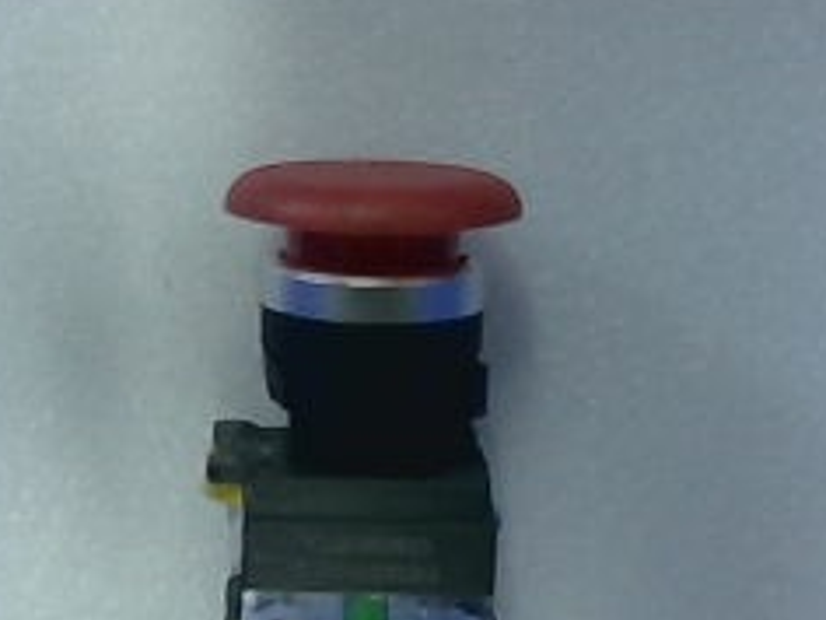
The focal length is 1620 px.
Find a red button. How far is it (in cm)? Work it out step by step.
Location: (351, 215)
Edge pixels: (250, 218), (516, 218)
Apparent size = 516 - 250 = 266 px
Real size ≈ 3.3 cm
Distance = focal length · real size / apparent size = 1620 · 3.3 / 266 = 20.1 cm
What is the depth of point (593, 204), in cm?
23.1
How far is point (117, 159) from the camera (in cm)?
23.1
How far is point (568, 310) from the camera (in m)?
0.232
